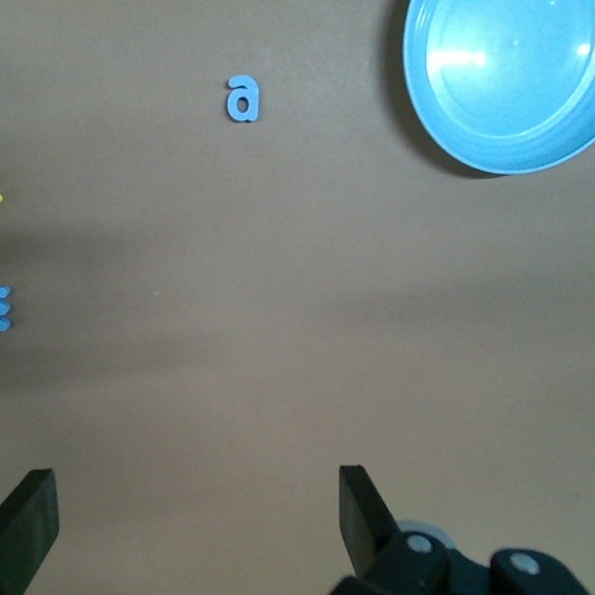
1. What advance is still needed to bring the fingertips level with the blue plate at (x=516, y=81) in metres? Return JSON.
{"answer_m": 0.237}
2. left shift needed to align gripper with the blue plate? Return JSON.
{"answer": false}
